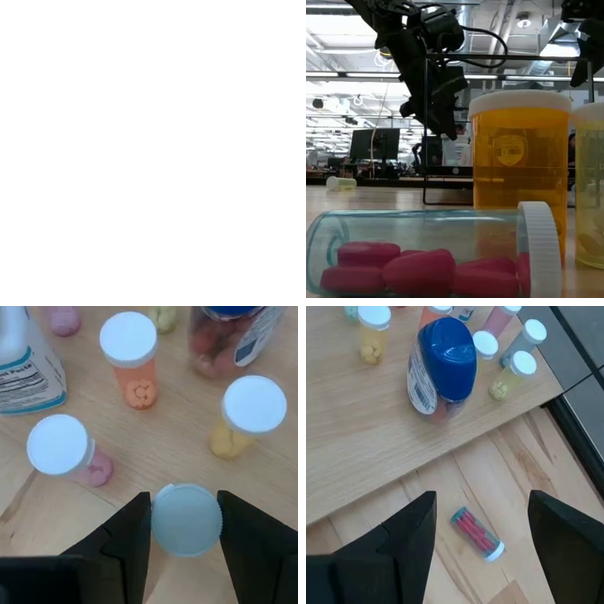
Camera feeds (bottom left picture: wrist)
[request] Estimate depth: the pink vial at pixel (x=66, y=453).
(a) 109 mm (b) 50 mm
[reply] (a) 109 mm
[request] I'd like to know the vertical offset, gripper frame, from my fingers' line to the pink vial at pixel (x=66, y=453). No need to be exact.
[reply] 20 mm up
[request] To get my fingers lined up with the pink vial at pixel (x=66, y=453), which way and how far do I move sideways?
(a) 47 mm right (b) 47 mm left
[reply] (b) 47 mm left
